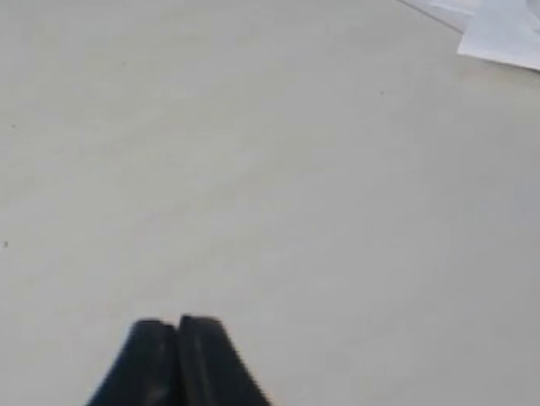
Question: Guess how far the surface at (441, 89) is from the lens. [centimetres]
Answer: It's roughly 45.5 centimetres from the lens.

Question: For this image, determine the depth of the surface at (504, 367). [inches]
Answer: That's 12.3 inches.

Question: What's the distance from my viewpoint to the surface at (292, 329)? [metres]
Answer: Looks like 0.333 metres.

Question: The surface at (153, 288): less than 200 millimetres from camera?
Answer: nope

